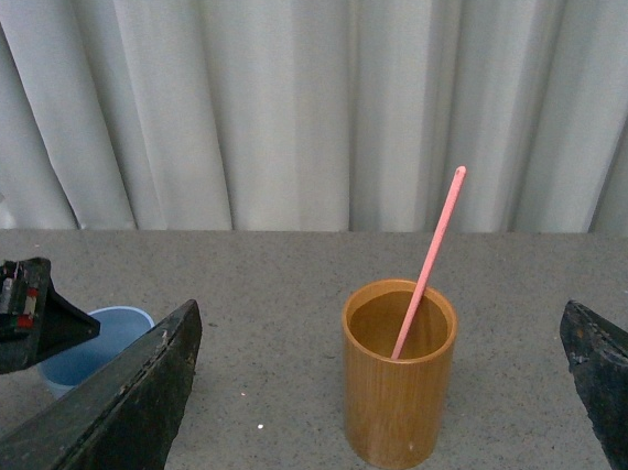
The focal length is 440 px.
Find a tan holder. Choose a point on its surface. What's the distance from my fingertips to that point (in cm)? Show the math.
Where the fingertips would meet: pixel (370, 311), depth ≈ 10.0 cm
Tan holder: pixel (401, 379), depth ≈ 28.2 cm
Ahead = object depth − fingertip depth = 28.2 − 10.0 = 18.2 cm
Right of the fingertips ≈ 3.4 cm
Down from the fingertips ≈ 8.5 cm
Straight-line distance = √(ahead² + right² + down²) = √(18.2² + 3.4² + 8.5²) = 20.4 cm
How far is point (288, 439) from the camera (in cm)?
36.5
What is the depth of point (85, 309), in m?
0.50
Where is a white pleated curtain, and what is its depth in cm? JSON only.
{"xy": [315, 76], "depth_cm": 52.0}
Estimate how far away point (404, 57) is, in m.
0.53
